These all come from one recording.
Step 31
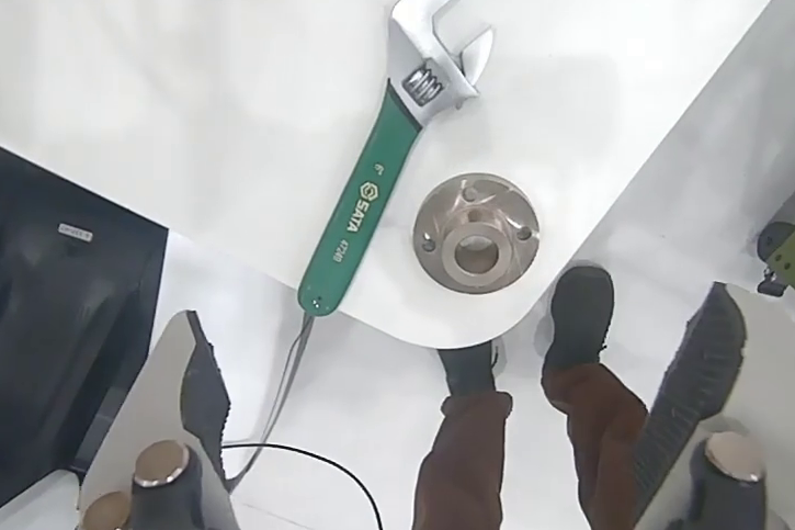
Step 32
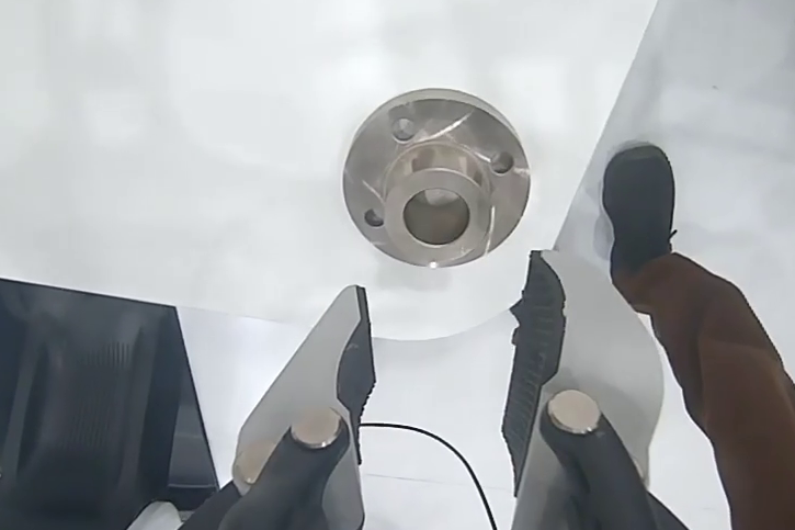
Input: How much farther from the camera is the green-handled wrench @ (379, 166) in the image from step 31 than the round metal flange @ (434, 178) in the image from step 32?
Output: 7.7 cm
